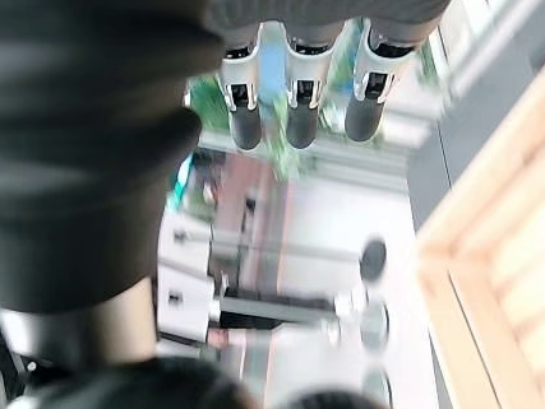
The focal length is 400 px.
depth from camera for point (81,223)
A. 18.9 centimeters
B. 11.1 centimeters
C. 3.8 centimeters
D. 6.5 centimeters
D
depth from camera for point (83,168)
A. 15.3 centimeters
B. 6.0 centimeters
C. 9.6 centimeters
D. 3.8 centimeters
B
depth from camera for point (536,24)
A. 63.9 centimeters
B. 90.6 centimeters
A
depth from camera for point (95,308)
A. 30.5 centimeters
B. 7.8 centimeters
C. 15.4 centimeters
B
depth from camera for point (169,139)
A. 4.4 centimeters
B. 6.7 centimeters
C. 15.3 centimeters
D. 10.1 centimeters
B
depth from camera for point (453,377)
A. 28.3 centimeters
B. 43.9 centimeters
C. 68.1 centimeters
B
